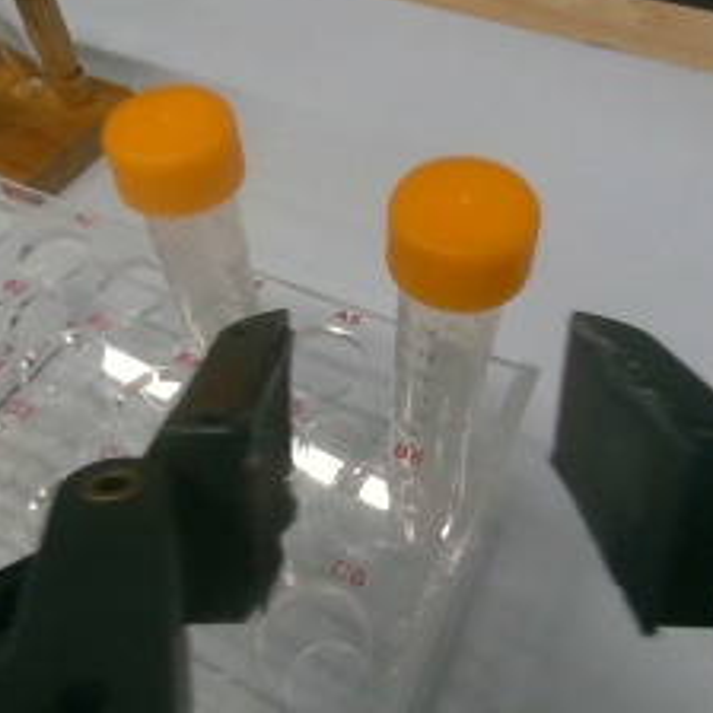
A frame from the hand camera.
> Horizontal position check: is the orange-capped tube at 466,218 right or left of the orange cap at 170,132 in the image?
[1] right
[2] left
[1]
> Is the 0.03 m finger gap wide enough to fit the orange cap at 170,132?
[1] Yes
[2] No
[1]
